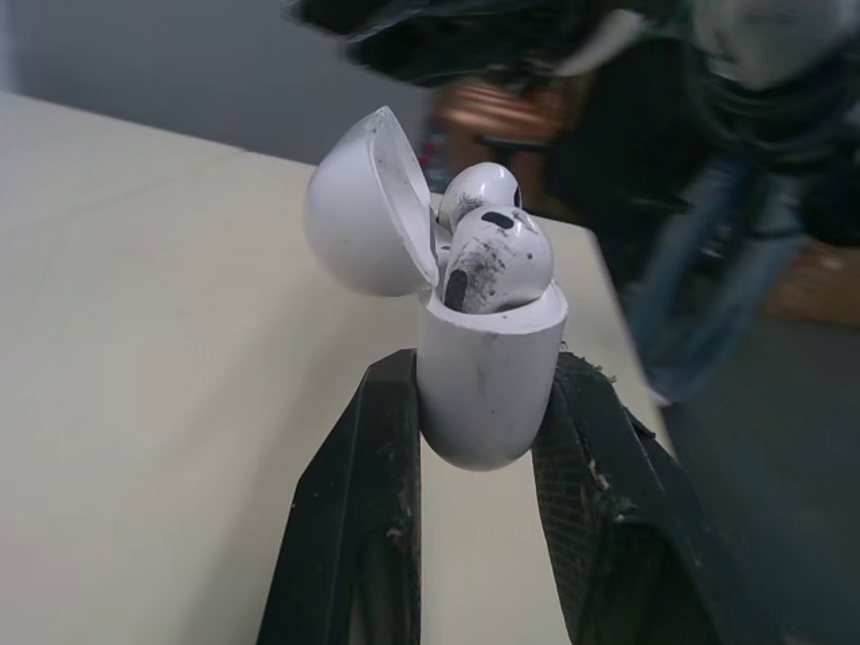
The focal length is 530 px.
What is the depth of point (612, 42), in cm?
18.3
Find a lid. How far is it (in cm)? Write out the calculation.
Location: (368, 215)
Edges: (357, 124), (377, 294)
Size in pixels = sqrt((377 - 357)^2 + (294 - 124)^2) = 171 px
Actual size ≈ 2.2 cm
Depth = focal length * actual size / size in pixels = 530 * 2.2 / 171 = 6.8 cm
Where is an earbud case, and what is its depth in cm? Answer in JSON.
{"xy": [488, 363], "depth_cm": 6.8}
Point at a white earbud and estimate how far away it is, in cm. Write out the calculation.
Location: (500, 265)
Edges: (497, 206), (497, 311)
Size in pixels = 311 - 206 = 105 px
Actual size ≈ 1.4 cm
Depth = focal length * actual size / size in pixels = 530 * 1.4 / 105 = 7.1 cm
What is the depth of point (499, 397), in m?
0.070
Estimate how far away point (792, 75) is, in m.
0.227
